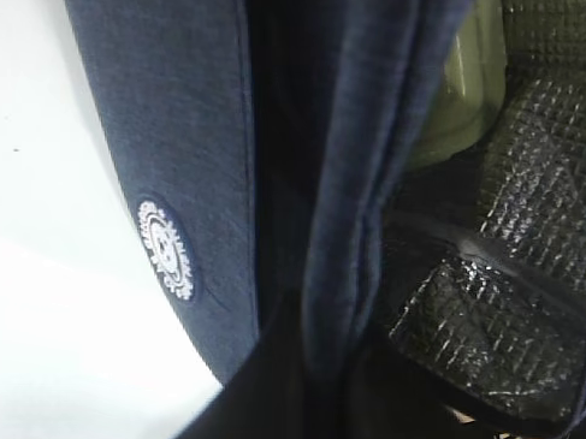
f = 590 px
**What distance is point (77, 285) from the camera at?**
25.7 centimeters.

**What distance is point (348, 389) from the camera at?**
8.6 centimeters.

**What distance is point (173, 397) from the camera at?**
29.9 centimeters.

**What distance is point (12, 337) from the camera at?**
25.4 centimeters.

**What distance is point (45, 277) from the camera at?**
25.1 centimeters.

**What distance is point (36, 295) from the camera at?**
25.2 centimeters.

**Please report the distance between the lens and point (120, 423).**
29.2 centimeters.

